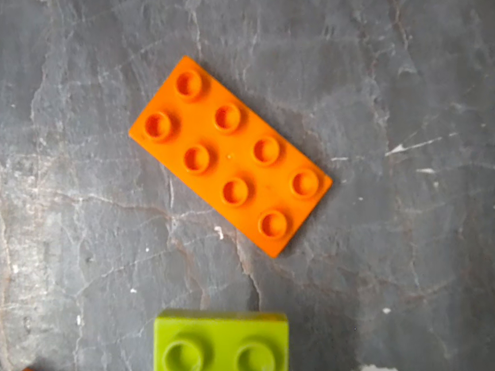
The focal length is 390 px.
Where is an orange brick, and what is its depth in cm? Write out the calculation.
Location: (198, 130)
Edge pixels: (156, 93), (304, 221)
Span in pixels = √((304 - 156)² + (221 - 93)²) = 196 px
Actual span ≈ 6.3 cm
Distance = focal length × actual span / span in pixels = 390 × 6.3 / 196 = 12.5 cm
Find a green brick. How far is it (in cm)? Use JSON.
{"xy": [221, 355], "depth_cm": 8.5}
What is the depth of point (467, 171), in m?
0.135
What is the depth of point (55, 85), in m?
0.137
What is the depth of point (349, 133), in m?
0.135
